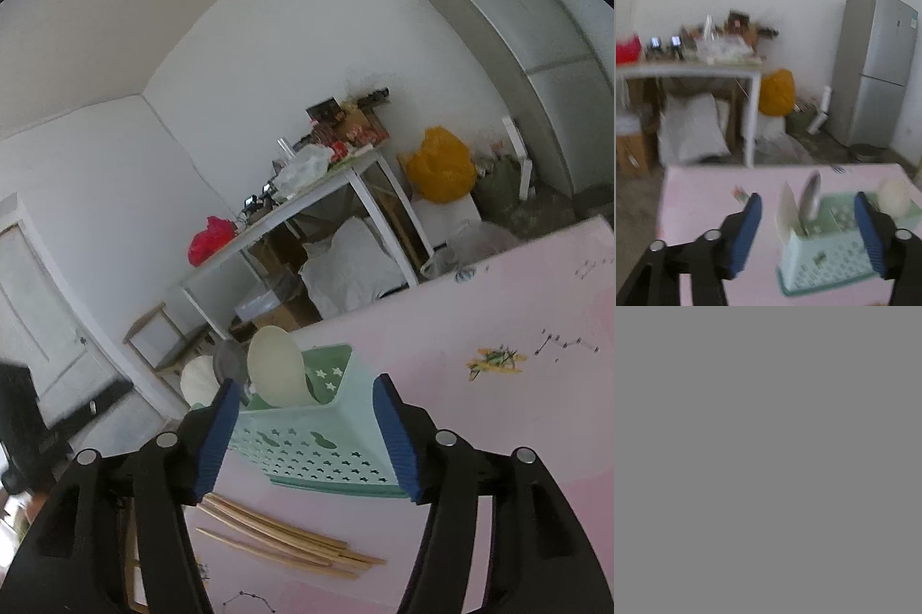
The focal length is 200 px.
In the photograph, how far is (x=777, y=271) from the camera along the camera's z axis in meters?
0.27

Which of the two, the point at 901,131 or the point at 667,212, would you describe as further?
the point at 901,131

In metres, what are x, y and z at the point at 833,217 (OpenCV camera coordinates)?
(0.074, 0.078, 0.221)

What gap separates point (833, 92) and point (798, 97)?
0.40 m

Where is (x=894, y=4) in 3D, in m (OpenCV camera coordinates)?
(1.090, -1.406, 1.204)

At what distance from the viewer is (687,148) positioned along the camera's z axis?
1397 mm

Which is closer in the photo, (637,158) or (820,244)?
(820,244)

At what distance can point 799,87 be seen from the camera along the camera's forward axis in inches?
82.17

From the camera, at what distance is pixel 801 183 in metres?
0.50

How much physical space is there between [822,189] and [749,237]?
409 mm

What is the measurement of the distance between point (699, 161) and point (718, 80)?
789 mm

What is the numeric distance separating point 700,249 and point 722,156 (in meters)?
1.50

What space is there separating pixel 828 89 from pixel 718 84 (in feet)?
3.71

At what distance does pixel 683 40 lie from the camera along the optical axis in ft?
3.59

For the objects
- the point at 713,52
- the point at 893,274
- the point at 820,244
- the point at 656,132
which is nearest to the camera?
the point at 893,274

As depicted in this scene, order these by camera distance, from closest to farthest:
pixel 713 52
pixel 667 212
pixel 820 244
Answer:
pixel 820 244 → pixel 667 212 → pixel 713 52

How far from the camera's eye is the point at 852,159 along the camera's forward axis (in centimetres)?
145.4

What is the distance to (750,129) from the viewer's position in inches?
38.00

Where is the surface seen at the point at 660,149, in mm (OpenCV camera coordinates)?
(-768, -17, 1252)

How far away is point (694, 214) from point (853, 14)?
217.3 centimetres

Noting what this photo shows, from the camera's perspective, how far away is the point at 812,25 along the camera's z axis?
1.80m

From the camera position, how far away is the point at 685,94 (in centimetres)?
170.7

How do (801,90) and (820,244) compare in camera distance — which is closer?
(820,244)
